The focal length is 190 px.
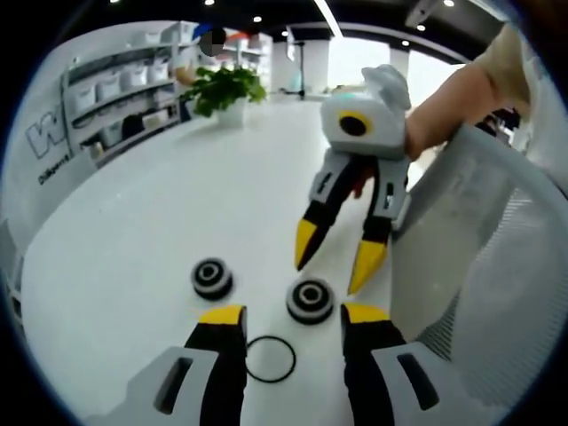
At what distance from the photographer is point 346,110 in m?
0.123

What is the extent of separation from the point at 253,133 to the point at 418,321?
125.4cm

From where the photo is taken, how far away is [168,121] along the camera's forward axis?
1780mm

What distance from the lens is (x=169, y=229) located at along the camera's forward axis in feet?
0.793

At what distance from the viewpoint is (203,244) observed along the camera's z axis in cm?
22.1

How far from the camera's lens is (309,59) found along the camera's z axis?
12.346 feet

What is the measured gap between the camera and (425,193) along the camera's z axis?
216 millimetres

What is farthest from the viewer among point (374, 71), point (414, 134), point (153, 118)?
point (153, 118)

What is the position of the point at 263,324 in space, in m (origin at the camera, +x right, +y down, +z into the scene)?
(-0.025, 0.094, 0.149)

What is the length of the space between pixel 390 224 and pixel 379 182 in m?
0.040

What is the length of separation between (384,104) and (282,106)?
1.349 m

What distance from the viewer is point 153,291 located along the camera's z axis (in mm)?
162

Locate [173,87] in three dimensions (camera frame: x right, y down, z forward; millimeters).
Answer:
(-1688, -1889, 1837)

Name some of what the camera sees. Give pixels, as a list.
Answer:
- loose black rubber ring (270, 359)

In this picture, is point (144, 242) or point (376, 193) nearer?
point (376, 193)

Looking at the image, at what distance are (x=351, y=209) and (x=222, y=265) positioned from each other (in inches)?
7.76

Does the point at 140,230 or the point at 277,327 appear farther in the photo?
the point at 140,230

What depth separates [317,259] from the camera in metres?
0.205
